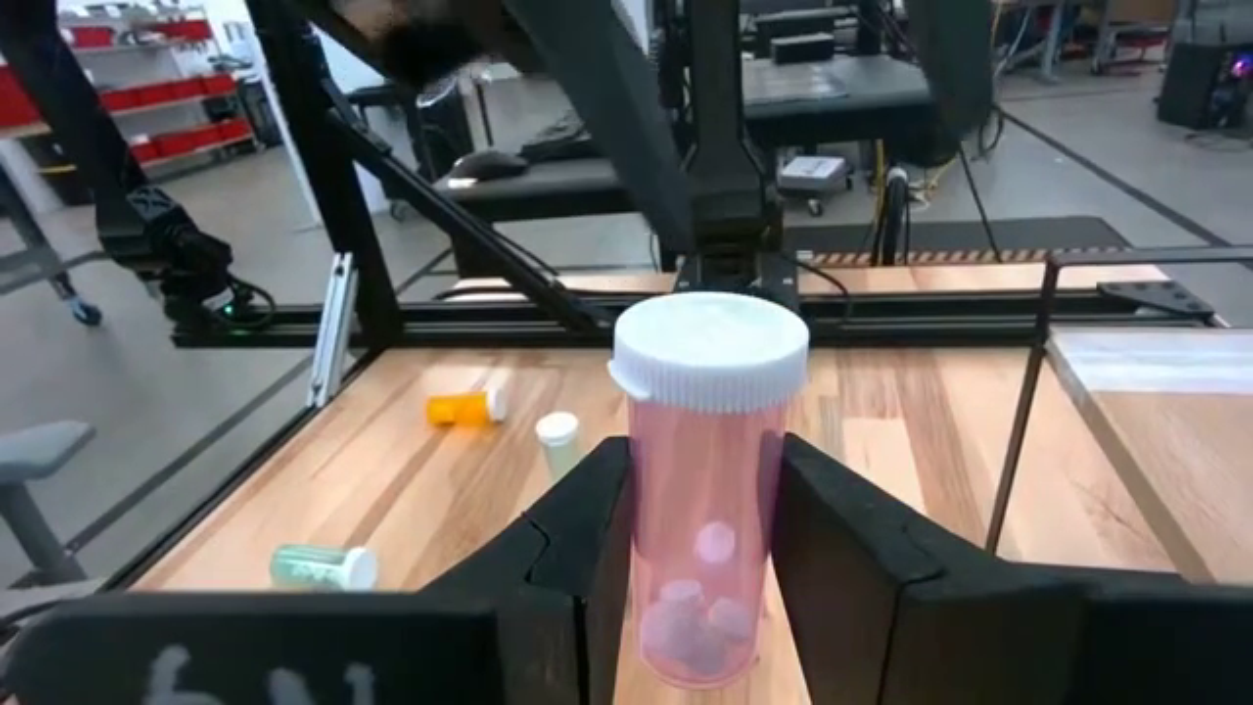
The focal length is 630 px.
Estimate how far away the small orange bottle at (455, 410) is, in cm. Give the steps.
Actual span ≈ 6.7 cm
Edges: (427, 415), (504, 404)
Span in the image = √((504 − 427)² + (415 − 404)²) = 78 px
Distance = focal length × actual span / span in the image = 630 × 6.7 / 78 = 54.1 cm
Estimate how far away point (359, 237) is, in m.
0.607
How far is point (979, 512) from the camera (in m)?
0.378
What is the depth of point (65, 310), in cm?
338.3
